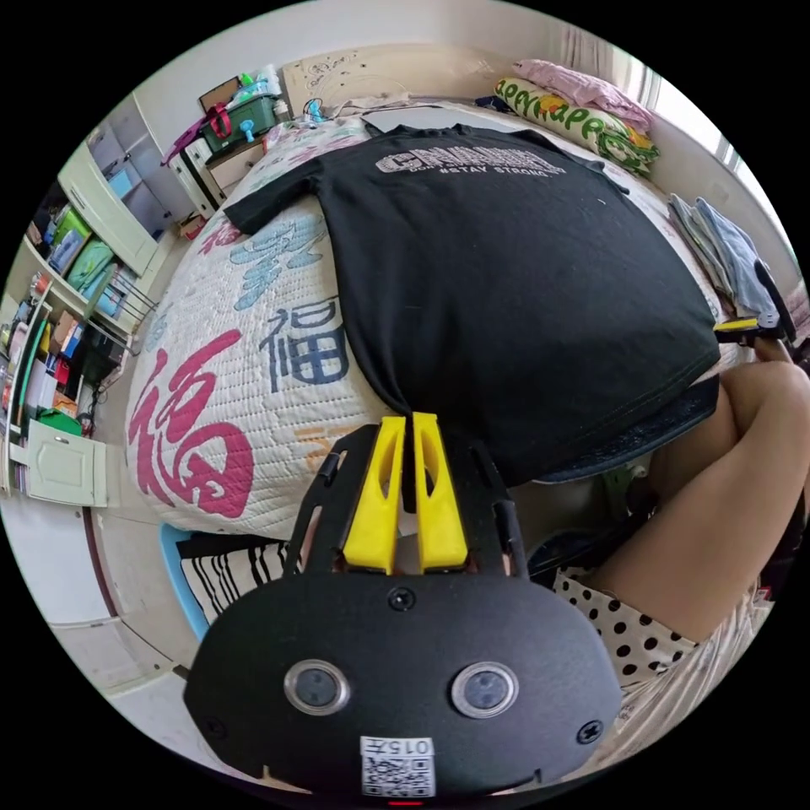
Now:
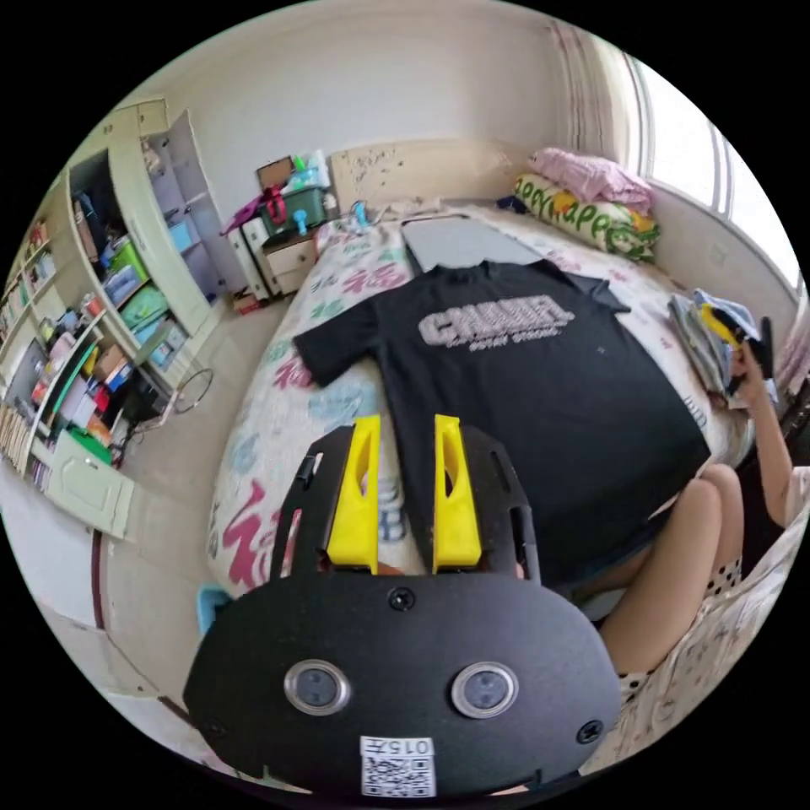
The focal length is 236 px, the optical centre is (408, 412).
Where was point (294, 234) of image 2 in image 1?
[241, 143]
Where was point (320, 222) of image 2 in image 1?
[269, 127]
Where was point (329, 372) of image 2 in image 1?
[258, 219]
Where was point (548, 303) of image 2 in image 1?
[534, 157]
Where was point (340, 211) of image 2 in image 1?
[293, 115]
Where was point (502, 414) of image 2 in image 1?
[487, 221]
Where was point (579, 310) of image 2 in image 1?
[571, 170]
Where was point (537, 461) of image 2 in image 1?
[544, 270]
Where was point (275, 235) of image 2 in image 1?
[220, 150]
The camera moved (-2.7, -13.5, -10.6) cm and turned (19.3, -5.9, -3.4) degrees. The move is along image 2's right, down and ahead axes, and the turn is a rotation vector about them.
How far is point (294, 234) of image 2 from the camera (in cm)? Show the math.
Same point in image 1: (241, 143)
Lens distortion: too large to triangulate
Depth by eye: about 140.6 cm
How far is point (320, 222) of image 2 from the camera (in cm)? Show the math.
Same point in image 1: (269, 127)
Lens distortion: too large to triangulate
Depth by eye: about 146.2 cm
